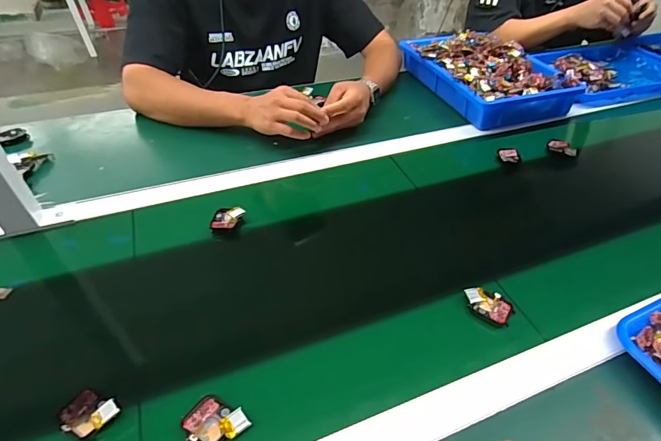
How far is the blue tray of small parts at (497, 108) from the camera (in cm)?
89.2
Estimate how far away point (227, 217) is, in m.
0.547
